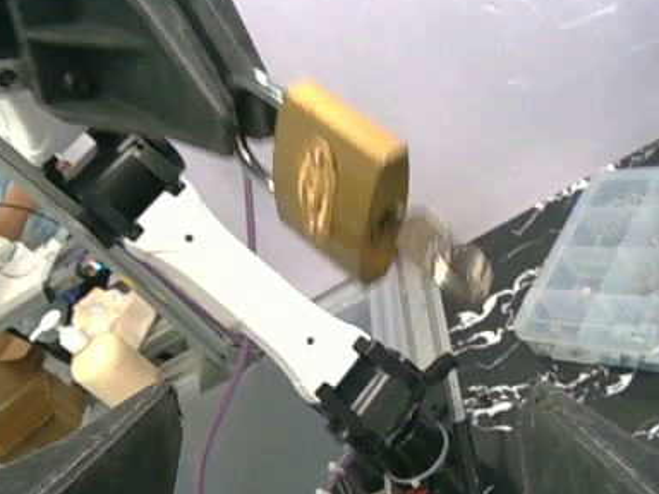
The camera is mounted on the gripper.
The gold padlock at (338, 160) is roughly 3.4 centimetres across.
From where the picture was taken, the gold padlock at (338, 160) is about 15.3 centimetres away.
